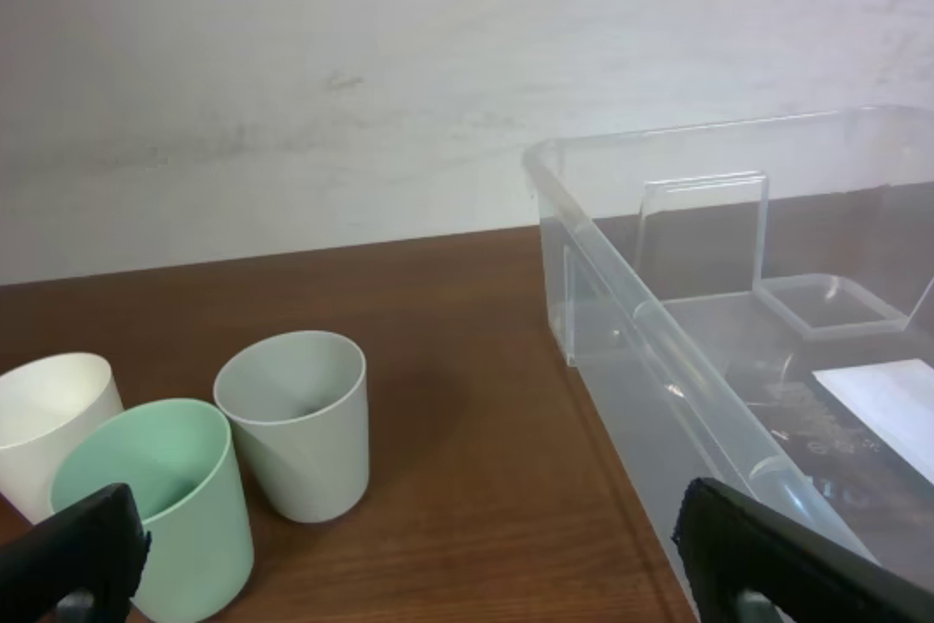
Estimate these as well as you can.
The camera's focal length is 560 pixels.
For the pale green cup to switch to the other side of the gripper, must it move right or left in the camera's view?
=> right
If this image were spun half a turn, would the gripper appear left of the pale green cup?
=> yes
